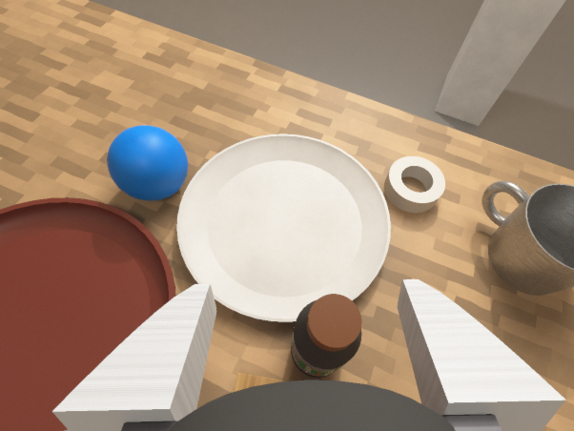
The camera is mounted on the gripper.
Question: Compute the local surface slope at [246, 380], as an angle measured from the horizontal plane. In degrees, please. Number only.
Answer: 0

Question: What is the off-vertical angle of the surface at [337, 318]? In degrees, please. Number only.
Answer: 90

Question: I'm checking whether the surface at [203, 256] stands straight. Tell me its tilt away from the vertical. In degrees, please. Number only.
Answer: 62

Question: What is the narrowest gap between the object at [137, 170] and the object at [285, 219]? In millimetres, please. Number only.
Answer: 5

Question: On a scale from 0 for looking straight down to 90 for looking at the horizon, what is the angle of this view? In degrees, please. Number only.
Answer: 29

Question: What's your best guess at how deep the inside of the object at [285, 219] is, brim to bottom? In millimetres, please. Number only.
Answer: 13

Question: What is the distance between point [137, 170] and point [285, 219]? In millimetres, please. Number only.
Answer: 133

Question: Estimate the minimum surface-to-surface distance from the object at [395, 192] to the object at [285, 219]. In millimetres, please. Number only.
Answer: 11

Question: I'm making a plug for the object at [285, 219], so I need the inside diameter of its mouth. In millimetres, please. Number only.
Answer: 189

